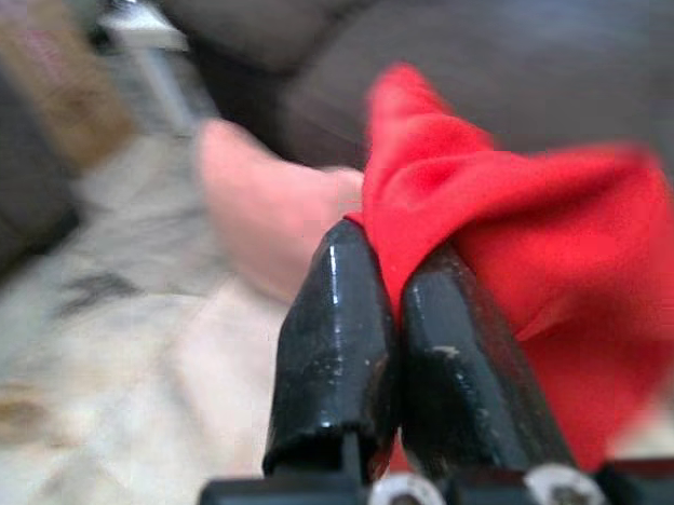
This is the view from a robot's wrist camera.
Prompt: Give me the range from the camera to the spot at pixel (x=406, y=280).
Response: In this image, the depth of the spot at pixel (x=406, y=280) is roughly 2.4 in.

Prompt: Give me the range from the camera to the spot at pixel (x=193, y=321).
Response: In this image, the depth of the spot at pixel (x=193, y=321) is roughly 34.6 in.

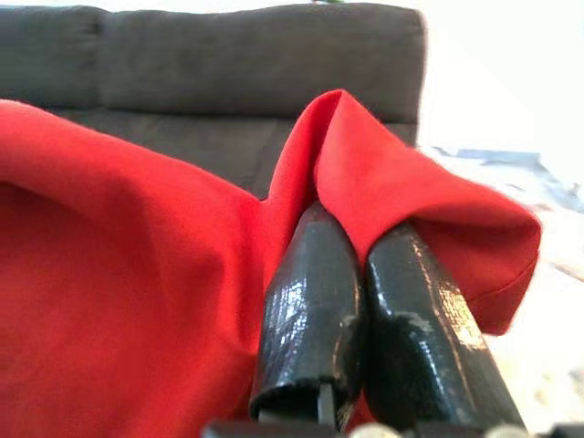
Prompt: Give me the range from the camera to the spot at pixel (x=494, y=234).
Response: In this image, the depth of the spot at pixel (x=494, y=234) is roughly 3.4 in.

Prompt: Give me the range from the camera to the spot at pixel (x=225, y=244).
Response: In this image, the depth of the spot at pixel (x=225, y=244) is roughly 3.3 in.

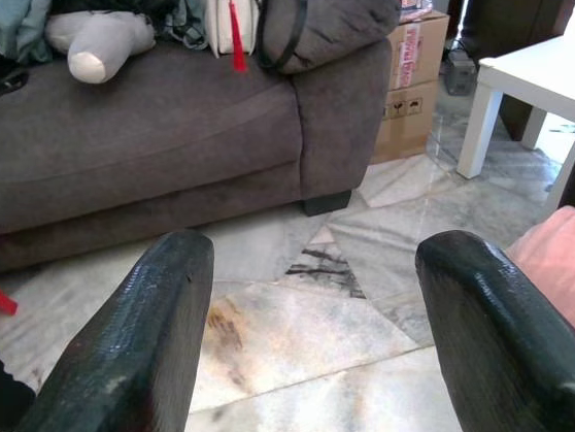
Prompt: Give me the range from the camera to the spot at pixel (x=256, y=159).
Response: In this image, the depth of the spot at pixel (x=256, y=159) is roughly 35.2 in.

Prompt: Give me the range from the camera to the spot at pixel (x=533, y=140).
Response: In this image, the depth of the spot at pixel (x=533, y=140) is roughly 49.4 in.

